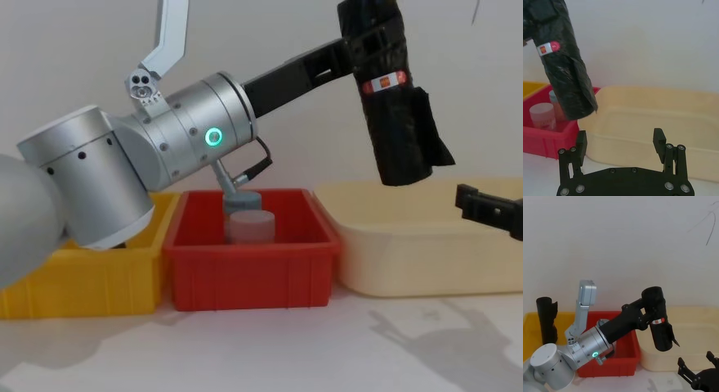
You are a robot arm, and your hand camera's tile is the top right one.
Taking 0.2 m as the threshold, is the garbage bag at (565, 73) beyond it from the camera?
No.
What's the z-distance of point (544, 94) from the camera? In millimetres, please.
About 471 mm.
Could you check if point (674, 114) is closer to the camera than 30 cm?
No.
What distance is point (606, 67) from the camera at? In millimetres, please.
About 528 mm.
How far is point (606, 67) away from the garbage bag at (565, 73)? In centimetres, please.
About 37.1 cm.
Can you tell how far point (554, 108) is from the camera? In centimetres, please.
About 41.1 cm.
